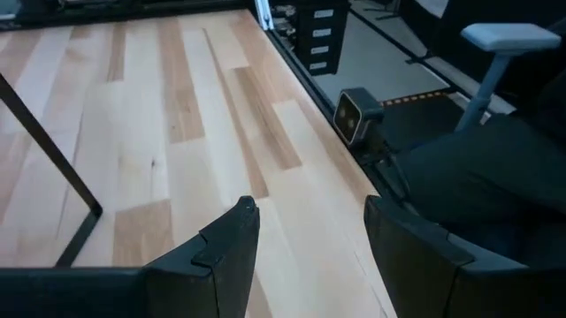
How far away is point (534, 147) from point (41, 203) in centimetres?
84.5

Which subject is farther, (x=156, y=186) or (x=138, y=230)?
(x=156, y=186)

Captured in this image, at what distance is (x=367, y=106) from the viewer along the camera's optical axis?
27.2cm

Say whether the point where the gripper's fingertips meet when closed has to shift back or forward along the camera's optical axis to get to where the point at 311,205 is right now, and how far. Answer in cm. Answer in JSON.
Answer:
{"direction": "forward", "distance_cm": 14.7}

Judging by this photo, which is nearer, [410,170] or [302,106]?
[302,106]

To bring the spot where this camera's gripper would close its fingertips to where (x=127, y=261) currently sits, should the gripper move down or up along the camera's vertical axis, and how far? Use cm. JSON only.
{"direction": "down", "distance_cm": 5.7}

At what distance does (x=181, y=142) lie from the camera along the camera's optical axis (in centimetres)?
30.8

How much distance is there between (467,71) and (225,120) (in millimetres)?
2213

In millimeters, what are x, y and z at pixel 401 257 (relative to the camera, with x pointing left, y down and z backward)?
(-32, 27, -79)

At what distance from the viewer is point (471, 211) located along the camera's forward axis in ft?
1.90

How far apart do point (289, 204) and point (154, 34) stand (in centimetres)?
41.6

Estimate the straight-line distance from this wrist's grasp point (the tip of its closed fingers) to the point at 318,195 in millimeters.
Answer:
157

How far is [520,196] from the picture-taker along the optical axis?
546 millimetres

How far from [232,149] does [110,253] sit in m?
0.14

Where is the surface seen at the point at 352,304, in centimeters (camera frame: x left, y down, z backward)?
(-4.7, 10.0, -19.9)

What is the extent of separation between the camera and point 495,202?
56.4cm

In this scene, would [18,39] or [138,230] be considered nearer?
[138,230]

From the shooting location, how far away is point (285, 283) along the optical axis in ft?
0.68

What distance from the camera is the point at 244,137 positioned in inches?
12.46

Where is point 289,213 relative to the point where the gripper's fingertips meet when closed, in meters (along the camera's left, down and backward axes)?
(0.007, 0.026, -0.141)

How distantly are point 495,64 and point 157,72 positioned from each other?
79.1cm

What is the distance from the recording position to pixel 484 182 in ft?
1.88

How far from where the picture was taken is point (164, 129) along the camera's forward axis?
0.32 m

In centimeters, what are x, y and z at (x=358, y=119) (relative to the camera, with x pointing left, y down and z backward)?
(-7.0, -4.0, -27.5)

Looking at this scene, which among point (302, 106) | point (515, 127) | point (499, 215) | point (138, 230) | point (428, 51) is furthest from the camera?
point (428, 51)

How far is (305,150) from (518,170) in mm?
523

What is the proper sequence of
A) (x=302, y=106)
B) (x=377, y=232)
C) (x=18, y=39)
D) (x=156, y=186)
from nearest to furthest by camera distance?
(x=377, y=232) < (x=156, y=186) < (x=302, y=106) < (x=18, y=39)
